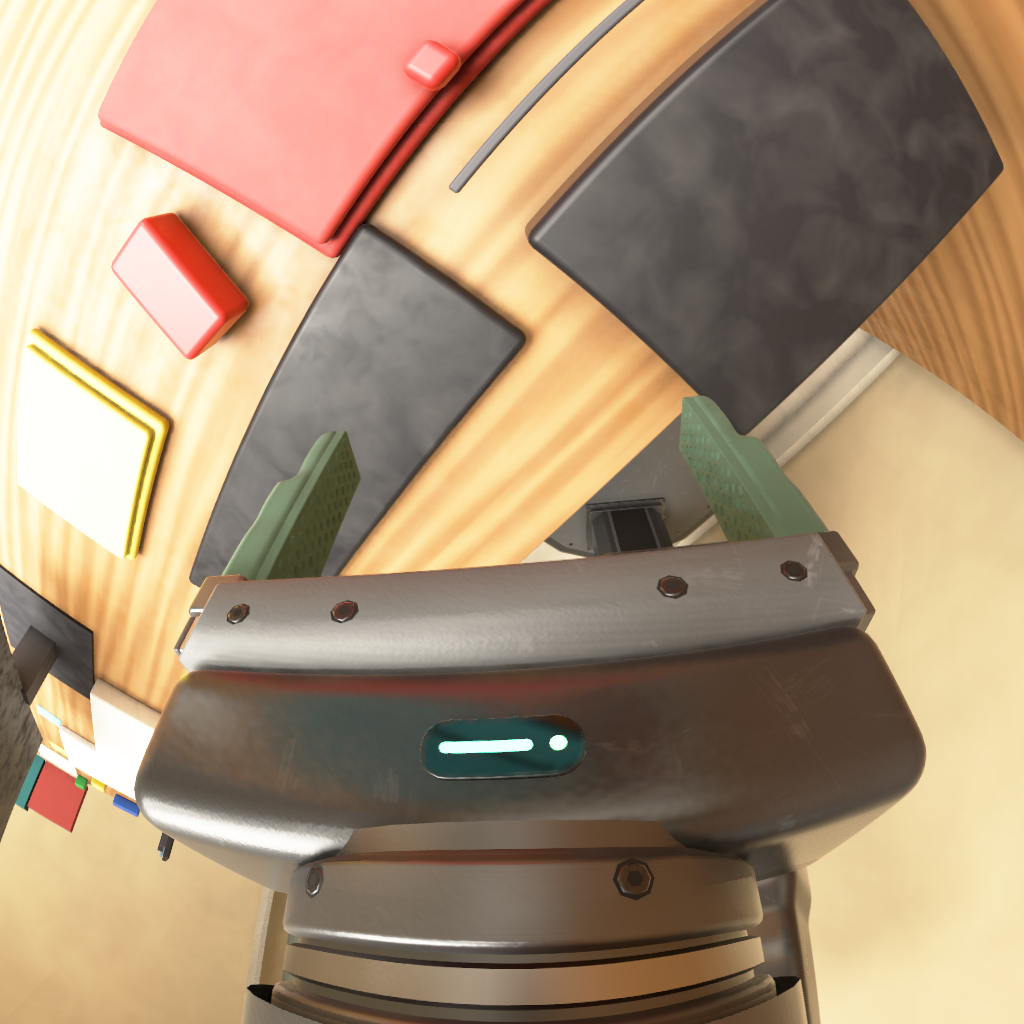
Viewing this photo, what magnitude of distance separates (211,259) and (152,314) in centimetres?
6.6

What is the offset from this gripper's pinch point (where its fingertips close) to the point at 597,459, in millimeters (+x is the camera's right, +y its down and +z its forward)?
(78, -24, 292)

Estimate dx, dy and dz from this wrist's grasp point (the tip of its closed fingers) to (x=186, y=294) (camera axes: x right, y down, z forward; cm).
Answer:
(-25.0, -14.2, 13.8)

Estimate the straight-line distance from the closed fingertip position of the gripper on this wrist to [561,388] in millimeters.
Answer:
265

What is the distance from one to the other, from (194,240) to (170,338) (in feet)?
0.277

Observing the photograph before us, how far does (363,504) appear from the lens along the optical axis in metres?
0.461

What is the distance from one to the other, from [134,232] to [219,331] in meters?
0.115

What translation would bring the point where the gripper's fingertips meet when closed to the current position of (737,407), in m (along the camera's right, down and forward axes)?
(0.164, -0.052, 0.171)

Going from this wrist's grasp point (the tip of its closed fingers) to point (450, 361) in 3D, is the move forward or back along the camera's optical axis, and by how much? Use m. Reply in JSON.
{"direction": "forward", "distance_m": 0.216}

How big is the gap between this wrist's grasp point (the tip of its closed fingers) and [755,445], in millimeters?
76

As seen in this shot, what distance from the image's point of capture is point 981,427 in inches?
28.33

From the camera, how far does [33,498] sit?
0.471 m

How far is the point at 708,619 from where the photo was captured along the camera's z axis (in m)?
0.065

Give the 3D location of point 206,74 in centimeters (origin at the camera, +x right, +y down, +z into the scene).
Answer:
(-21.8, -31.2, 20.8)

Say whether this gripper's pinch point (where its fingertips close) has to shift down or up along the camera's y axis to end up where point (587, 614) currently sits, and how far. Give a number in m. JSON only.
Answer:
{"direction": "down", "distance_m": 0.039}

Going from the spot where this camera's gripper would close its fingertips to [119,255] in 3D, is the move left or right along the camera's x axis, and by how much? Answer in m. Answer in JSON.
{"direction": "left", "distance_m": 0.313}

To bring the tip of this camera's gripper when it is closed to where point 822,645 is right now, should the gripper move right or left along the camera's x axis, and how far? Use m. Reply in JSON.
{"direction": "right", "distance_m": 0.041}

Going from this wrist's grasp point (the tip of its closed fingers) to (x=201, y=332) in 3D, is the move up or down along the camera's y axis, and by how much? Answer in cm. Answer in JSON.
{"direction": "up", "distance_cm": 11.5}

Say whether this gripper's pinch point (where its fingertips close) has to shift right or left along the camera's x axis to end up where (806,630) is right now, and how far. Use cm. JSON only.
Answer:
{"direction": "right", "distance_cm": 4.2}

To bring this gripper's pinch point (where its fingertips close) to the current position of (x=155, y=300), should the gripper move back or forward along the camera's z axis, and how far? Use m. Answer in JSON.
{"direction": "forward", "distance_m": 0.137}
